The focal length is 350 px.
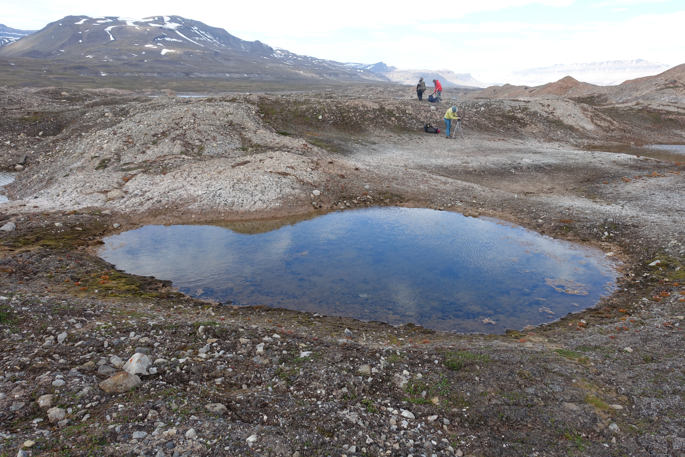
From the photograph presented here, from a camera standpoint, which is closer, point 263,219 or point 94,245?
point 94,245

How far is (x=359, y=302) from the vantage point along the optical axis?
402 inches

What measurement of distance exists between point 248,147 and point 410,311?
18413mm

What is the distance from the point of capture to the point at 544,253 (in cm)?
1294

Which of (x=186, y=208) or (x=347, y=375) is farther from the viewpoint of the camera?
(x=186, y=208)

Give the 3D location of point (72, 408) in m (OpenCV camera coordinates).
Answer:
(-3.79, 2.52, 4.92)

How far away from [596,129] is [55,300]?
43.3 m

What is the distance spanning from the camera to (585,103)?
52.8 m

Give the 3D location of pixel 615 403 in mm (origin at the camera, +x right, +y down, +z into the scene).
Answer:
(4471, 2865, 5738)

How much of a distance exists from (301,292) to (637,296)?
9.63 meters

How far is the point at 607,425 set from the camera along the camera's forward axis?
17.3 feet

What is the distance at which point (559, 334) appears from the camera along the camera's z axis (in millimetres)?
8492

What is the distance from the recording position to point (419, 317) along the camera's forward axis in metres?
9.61

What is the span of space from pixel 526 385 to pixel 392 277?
5.58 m

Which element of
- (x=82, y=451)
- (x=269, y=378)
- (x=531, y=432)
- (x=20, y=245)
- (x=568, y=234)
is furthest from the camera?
(x=568, y=234)

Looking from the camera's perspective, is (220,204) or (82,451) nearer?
(82,451)

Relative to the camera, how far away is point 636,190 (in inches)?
704

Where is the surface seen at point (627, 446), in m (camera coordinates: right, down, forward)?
(3.99, 3.04, 4.89)

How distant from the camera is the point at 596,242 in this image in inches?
533

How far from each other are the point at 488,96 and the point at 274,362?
84.1m

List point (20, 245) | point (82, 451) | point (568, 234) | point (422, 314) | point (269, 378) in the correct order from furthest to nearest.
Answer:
point (568, 234) → point (20, 245) → point (422, 314) → point (269, 378) → point (82, 451)

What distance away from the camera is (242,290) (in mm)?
10633

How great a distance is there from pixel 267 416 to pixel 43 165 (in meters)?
25.1
